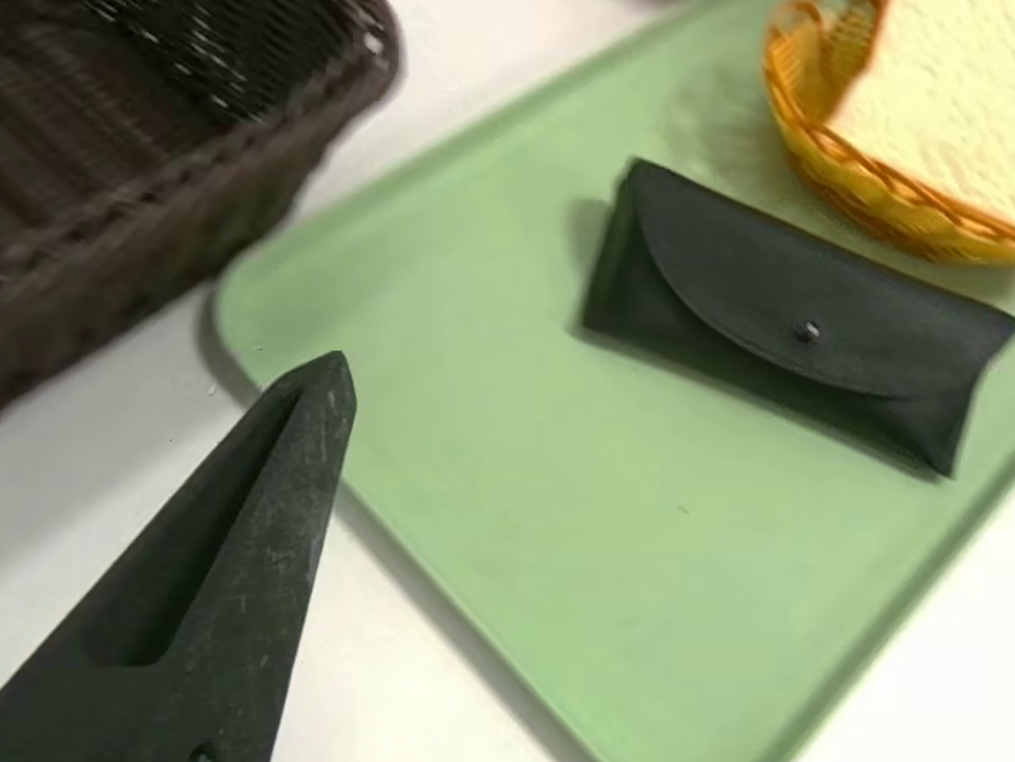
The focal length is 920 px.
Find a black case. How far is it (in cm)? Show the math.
Pixel: (722, 291)
Endpoints: (606, 240), (971, 394)
Size in the image = sqrt((971 - 606)^2 + (394 - 240)^2) = 396 px
Physical size ≈ 15.8 cm
Distance from the camera = focal length * physical size / size in the image = 920 * 15.8 / 396 = 36.7 cm
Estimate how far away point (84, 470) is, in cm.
31.2
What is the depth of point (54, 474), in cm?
31.0
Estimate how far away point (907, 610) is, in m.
0.345
